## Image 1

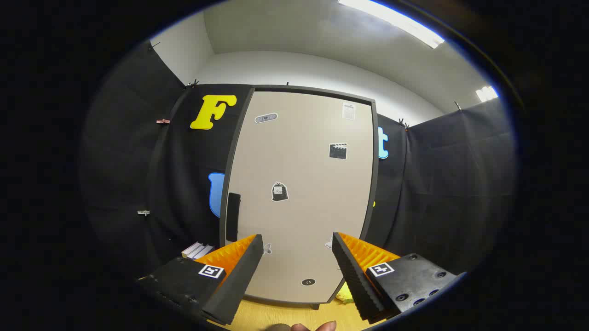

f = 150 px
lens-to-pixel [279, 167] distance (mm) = 270
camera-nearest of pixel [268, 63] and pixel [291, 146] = pixel [291, 146]
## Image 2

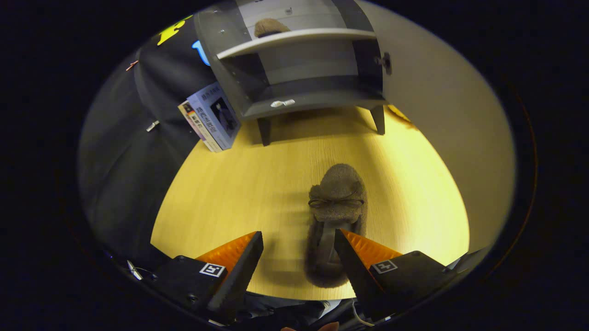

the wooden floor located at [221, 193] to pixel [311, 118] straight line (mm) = 362
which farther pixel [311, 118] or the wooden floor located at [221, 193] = pixel [311, 118]
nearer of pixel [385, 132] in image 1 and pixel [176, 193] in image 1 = pixel [176, 193] in image 1
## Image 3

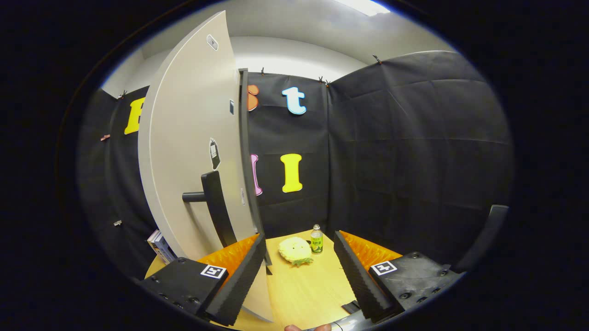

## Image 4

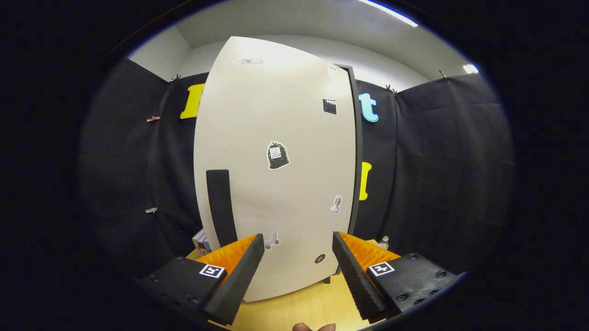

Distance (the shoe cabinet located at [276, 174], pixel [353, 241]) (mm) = 169
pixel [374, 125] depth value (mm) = 857
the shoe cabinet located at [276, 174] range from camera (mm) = 245
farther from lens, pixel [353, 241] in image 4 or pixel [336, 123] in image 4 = pixel [336, 123] in image 4
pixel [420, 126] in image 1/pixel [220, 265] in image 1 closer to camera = pixel [220, 265] in image 1
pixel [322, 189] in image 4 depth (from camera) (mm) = 294
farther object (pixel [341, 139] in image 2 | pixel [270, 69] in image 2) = pixel [270, 69] in image 2
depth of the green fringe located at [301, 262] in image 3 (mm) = 564
